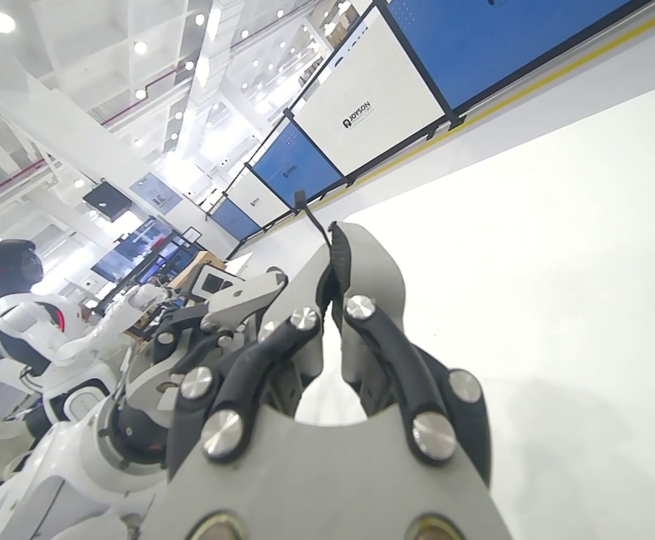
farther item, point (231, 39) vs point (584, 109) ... point (231, 39)
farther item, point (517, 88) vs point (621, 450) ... point (517, 88)
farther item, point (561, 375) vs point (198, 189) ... point (198, 189)
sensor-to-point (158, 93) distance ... 5.47m
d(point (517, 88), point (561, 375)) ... 2.36m
